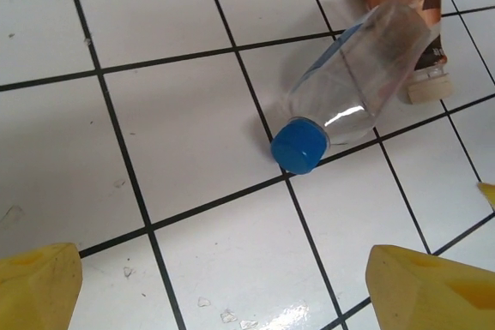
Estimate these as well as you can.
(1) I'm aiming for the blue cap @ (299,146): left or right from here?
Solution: right
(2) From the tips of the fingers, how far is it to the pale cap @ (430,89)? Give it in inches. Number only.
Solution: 10.8
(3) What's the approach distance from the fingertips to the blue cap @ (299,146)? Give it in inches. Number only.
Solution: 4.3
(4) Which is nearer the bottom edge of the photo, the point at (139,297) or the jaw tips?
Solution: the point at (139,297)
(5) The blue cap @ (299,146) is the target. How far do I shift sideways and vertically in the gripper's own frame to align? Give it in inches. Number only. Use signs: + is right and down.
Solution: 1.8, 0.8
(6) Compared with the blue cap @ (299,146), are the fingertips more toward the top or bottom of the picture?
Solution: bottom
